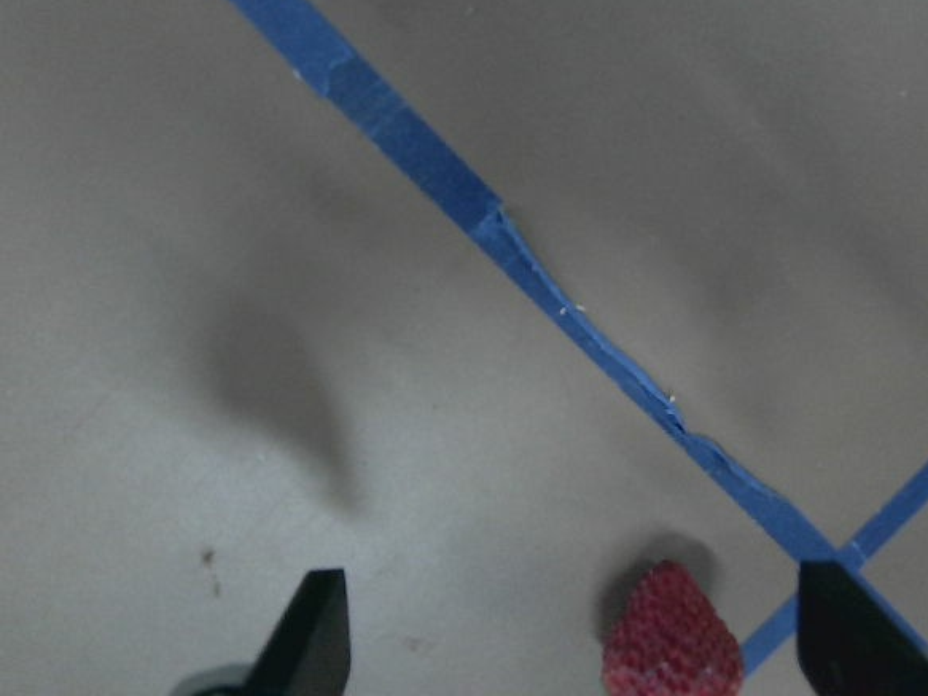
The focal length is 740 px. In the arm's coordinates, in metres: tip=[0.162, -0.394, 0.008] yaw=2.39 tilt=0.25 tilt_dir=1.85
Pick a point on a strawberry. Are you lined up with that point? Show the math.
Strawberry: pixel (670, 647)
Going straight down, the gripper lands at: (548, 543)
Offset right in the image: about 0.023 m
Offset up in the image: about -0.018 m
Image right, in the arm's axes = (cos(yaw), sin(yaw)) = (cos(2.39), sin(2.39)) = (-0.731, 0.683)
Image up, in the arm's axes = (-sin(yaw), cos(yaw)) = (-0.683, -0.731)
Move = offset right * image right + offset up * image up = 0.023 * (-0.731, 0.683) + (-0.018) * (-0.683, -0.731) = (-0.005, 0.029) m
New position = tip + move = (0.162, -0.394) + (-0.005, 0.029) = (0.157, -0.365) m
Length of the move = sqrt((-0.005)^2 + 0.029^2) = 0.029 m
Lined up (within 0.02 m)? 0.029 >= 0.02, so no
